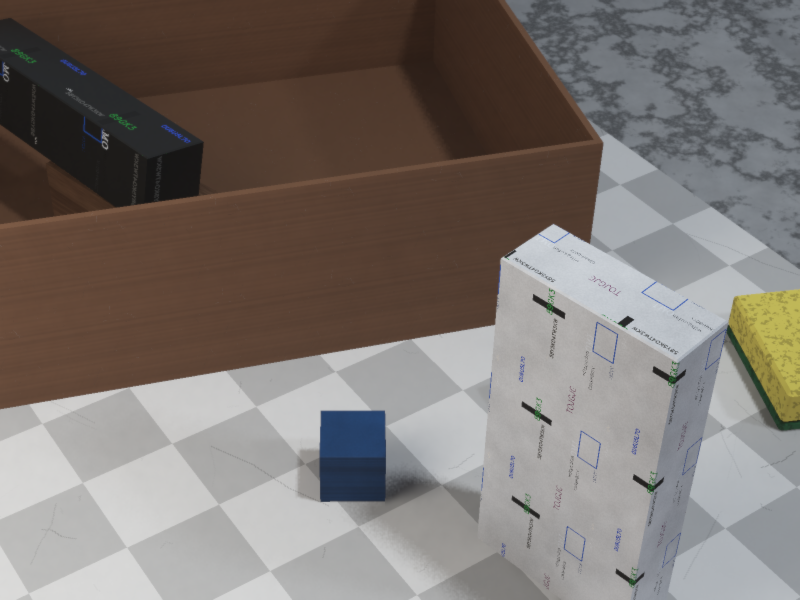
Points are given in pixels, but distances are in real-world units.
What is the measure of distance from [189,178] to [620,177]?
0.303 m

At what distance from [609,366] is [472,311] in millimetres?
252

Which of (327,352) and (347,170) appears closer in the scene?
(327,352)

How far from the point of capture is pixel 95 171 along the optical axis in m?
0.828

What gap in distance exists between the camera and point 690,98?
244.3 centimetres

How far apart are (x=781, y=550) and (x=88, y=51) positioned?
573 millimetres

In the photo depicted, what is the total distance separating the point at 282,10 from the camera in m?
1.003

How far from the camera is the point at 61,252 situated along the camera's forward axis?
72.1 cm

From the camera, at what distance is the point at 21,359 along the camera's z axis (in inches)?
29.82

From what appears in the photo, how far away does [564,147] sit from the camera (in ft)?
2.521

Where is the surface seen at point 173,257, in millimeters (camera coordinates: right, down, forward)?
(-119, -22, 742)

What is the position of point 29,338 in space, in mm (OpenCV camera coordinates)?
(-196, 20, 750)

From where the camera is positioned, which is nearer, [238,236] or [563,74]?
[238,236]

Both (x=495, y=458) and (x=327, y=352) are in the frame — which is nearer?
(x=495, y=458)

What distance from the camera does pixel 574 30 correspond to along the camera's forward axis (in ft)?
8.584

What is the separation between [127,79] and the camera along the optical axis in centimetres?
100.4

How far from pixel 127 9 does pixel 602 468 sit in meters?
0.526

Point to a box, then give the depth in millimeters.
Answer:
(593, 420), 602 millimeters
